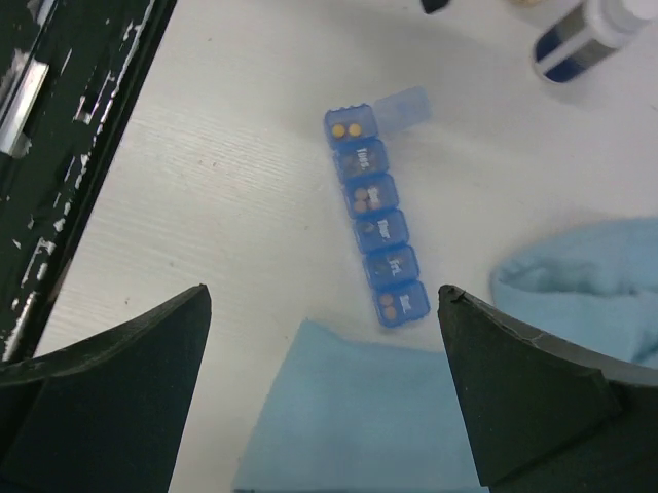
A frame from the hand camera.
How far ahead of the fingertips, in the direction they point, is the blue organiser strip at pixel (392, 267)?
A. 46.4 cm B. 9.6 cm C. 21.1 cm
B
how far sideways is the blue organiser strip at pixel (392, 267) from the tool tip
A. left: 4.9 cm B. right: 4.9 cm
B
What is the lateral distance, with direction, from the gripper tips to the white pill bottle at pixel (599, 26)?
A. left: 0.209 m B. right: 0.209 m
B
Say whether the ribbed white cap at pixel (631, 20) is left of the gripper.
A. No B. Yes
A
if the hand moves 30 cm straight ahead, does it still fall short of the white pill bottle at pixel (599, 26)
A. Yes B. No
B
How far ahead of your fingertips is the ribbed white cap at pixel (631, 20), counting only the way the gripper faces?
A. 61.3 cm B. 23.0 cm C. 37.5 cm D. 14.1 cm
B
